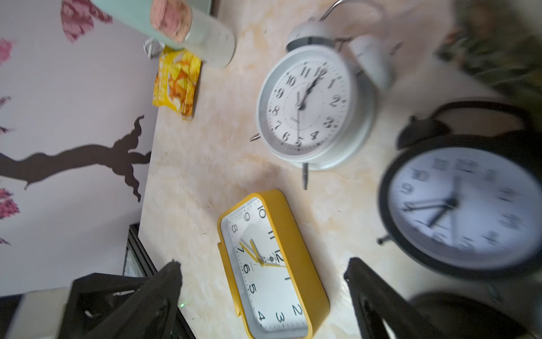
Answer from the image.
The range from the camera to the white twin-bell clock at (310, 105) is eighteen centimetres.
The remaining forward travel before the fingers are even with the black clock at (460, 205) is four centimetres.
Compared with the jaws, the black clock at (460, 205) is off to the right.
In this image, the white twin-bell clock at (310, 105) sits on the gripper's right.
